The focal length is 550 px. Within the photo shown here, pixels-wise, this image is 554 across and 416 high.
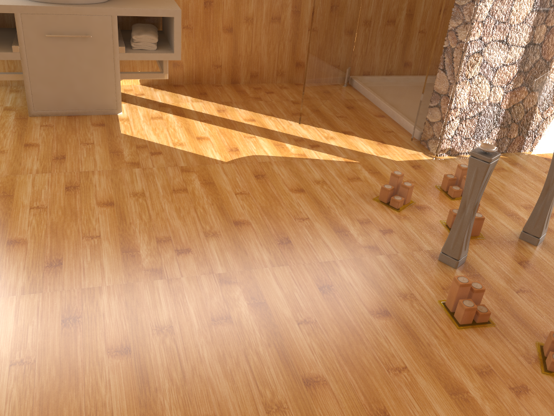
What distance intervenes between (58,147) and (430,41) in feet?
8.84

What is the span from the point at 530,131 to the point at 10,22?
296 centimetres

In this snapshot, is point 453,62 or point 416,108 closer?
point 453,62

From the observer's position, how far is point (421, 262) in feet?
6.89

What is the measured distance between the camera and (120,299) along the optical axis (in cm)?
176

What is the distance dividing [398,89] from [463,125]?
1.09 m

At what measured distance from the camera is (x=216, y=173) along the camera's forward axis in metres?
2.57

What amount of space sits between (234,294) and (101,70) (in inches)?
66.0

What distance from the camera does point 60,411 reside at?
1.38 m

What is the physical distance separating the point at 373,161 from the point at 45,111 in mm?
1759

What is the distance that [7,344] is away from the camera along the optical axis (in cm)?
155

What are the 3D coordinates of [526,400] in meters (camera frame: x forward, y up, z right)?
(1.56, -0.54, 0.70)

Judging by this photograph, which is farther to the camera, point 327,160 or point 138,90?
point 138,90

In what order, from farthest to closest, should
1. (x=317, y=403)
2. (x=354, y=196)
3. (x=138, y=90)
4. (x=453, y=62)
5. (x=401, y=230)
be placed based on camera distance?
(x=138, y=90) → (x=453, y=62) → (x=354, y=196) → (x=401, y=230) → (x=317, y=403)

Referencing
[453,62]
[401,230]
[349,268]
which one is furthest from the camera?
[453,62]

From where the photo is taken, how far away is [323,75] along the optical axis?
3.29m

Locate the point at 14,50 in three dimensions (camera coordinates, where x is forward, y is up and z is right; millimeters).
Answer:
(2738, 787, -1313)

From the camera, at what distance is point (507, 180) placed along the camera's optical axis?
2796 millimetres

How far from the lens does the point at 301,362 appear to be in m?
1.60

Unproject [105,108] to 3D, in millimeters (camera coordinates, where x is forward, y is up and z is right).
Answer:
(3026, 545, -947)

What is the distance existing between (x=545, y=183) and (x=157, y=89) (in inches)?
90.8

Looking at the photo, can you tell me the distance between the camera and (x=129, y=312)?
171 centimetres

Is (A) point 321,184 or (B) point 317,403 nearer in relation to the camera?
(B) point 317,403
